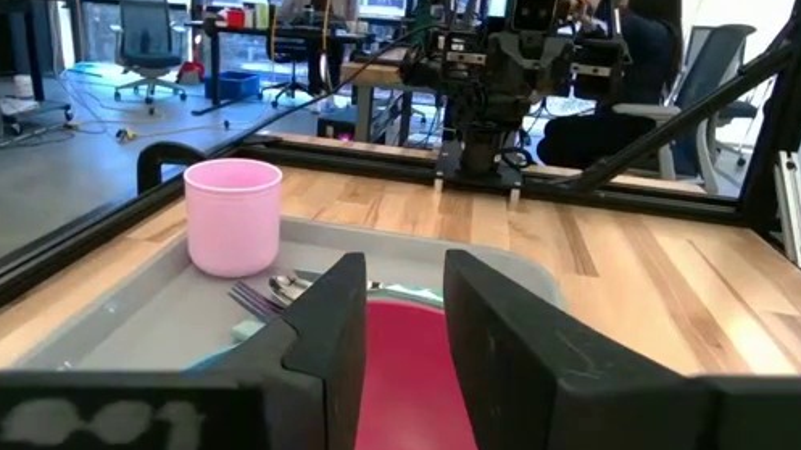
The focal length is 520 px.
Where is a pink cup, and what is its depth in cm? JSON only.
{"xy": [228, 241], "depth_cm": 45.4}
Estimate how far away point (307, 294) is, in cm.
8.3
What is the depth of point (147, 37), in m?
4.562
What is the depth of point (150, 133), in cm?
391.7
